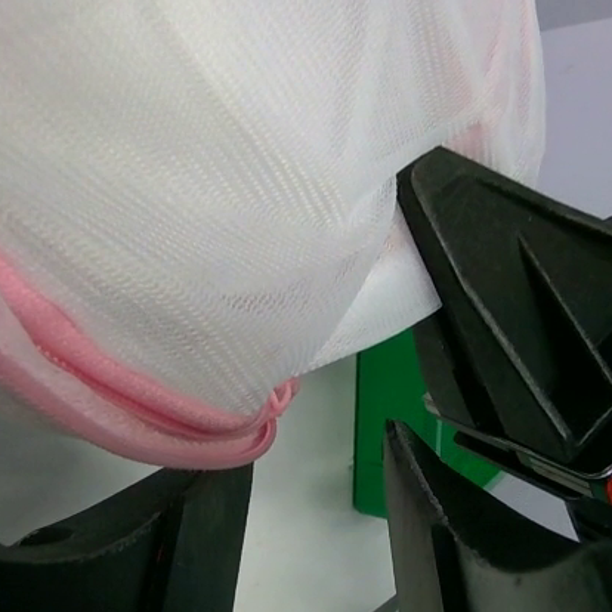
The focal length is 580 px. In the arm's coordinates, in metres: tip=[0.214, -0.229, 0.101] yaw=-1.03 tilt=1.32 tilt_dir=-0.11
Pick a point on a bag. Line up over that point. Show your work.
Bag: at (136, 222)
Where the gripper would land: (56, 410)
Gap right in the picture ≈ -0.076 m, ignoring height (the point only appears right of the landing spot because of the viewpoint)
Gap up in the picture ≈ 0.035 m
Picture right, in the arm's axes = (cos(yaw), sin(yaw)) = (cos(-1.03), sin(-1.03)) = (0.515, -0.857)
Picture up, in the arm's axes = (-sin(yaw), cos(yaw)) = (0.857, 0.515)
Move = gap right * picture right + gap up * picture up = -0.076 * (0.515, -0.857) + 0.035 * (0.857, 0.515) = (-0.009, 0.083) m
New position = tip + move = (0.214, -0.229) + (-0.009, 0.083) = (0.205, -0.146) m
Length of the move = sqrt((-0.009)^2 + 0.083^2) = 0.083 m
Lined up before the move (within 0.02 m)? 0.083 >= 0.02, so no
